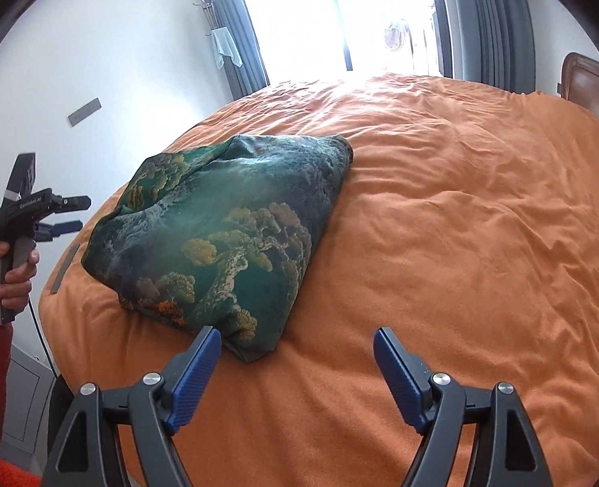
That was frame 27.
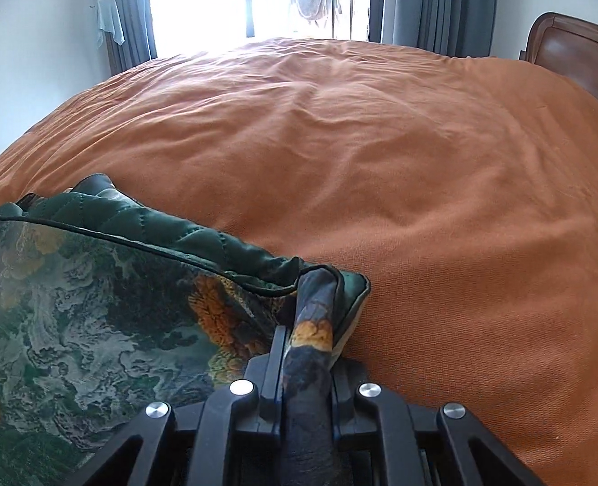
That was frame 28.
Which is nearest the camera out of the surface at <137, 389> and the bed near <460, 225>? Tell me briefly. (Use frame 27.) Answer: I'd say the surface at <137, 389>.
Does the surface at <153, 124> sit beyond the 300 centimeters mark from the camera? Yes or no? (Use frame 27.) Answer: No.
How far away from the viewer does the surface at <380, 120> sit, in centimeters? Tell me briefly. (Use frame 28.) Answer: I'd say 30.9 centimeters.
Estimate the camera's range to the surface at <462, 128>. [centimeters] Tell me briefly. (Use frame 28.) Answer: Roughly 31.5 centimeters from the viewpoint.
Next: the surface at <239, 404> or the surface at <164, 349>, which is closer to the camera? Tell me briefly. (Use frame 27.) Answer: It's the surface at <239, 404>.
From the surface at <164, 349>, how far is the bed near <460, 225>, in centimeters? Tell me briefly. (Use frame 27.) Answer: About 40.2 centimeters apart.
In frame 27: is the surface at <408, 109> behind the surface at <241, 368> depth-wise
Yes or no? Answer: Yes.
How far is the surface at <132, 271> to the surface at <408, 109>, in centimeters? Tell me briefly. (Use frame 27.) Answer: Somewhere around 73.1 centimeters.
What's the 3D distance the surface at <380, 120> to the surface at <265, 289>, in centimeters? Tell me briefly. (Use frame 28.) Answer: Somewhere around 27.4 centimeters.
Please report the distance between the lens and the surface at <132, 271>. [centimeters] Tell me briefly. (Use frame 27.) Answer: 18.3 centimeters, roughly.
